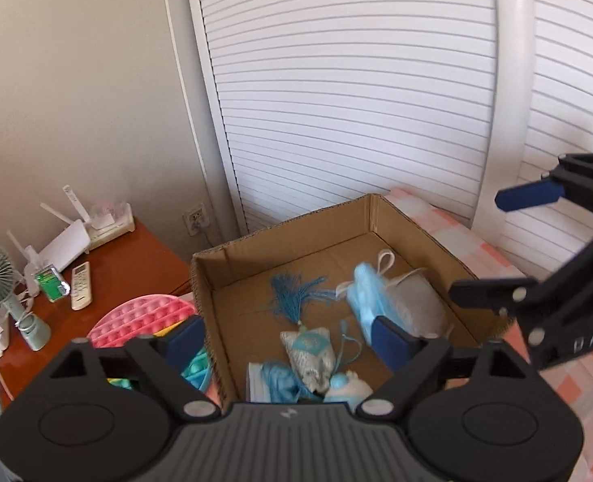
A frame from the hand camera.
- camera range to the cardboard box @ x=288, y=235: 37.9 cm.
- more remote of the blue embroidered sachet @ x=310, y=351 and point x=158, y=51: Point x=158, y=51.
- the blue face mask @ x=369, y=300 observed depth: 28.7 cm.
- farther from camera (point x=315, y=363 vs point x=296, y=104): Point x=296, y=104.
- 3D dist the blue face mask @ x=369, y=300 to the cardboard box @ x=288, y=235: 13.9 cm.
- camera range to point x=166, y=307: 35.6 cm.
